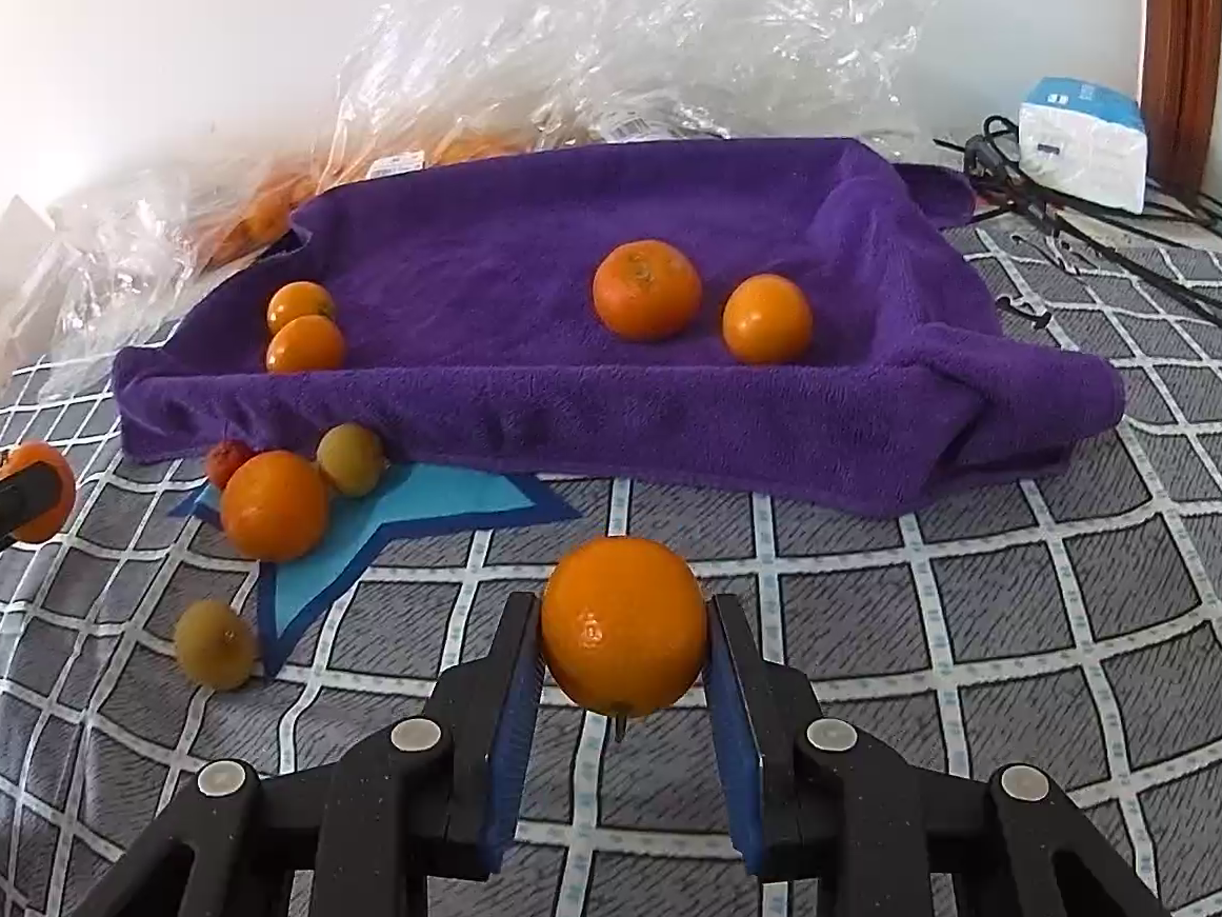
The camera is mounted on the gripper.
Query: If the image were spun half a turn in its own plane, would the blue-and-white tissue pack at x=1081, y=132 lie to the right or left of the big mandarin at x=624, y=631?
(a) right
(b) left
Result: b
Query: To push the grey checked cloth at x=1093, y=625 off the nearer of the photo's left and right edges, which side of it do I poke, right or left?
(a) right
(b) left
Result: b
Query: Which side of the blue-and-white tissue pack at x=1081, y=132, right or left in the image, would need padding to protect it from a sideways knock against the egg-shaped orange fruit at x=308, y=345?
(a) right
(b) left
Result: b
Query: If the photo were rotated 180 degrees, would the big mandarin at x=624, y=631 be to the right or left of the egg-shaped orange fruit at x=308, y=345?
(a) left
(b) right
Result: a
